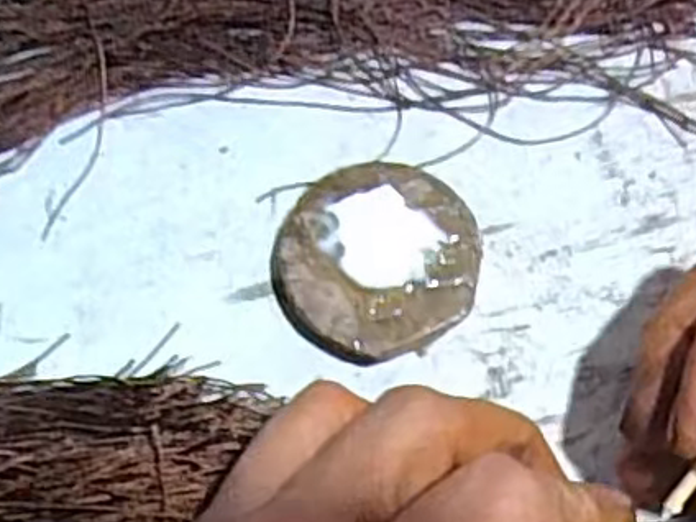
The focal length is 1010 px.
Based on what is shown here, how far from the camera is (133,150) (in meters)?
0.271

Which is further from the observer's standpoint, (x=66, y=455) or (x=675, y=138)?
(x=675, y=138)

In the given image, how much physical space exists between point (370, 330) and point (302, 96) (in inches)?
2.88

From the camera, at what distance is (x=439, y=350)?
244 mm

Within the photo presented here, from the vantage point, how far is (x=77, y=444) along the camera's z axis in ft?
0.763

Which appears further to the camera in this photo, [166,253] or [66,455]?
[166,253]

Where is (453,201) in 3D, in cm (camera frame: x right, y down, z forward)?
(2.6, -1.5, 24.8)

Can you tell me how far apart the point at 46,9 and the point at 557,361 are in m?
0.168

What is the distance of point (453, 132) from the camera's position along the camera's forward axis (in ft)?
0.876

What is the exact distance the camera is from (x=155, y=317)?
25.0 cm

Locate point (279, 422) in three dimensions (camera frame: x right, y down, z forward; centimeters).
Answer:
(-1.4, 3.3, 20.9)

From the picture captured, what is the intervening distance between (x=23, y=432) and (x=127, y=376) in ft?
0.087

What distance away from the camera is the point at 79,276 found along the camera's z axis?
0.257m

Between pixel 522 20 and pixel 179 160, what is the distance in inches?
3.93

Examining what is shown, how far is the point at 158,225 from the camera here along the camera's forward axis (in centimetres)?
26.1

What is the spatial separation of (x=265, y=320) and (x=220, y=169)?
1.76 inches

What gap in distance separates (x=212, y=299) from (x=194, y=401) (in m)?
0.028

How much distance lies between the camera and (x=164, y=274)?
10.05 inches

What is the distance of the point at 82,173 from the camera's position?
10.62 inches

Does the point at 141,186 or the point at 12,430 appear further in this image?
the point at 141,186

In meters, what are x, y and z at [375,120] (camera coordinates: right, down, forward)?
(0.007, -0.037, 0.270)
